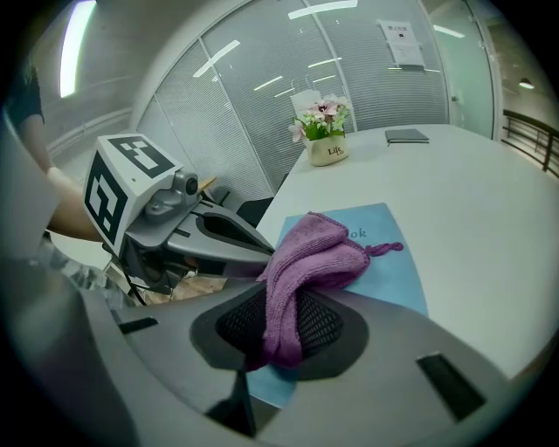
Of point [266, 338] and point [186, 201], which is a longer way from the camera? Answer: Point [186, 201].
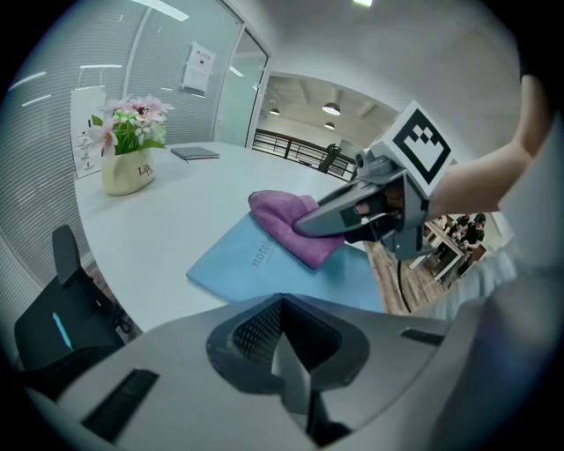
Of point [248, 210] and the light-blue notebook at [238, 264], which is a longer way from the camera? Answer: Point [248, 210].
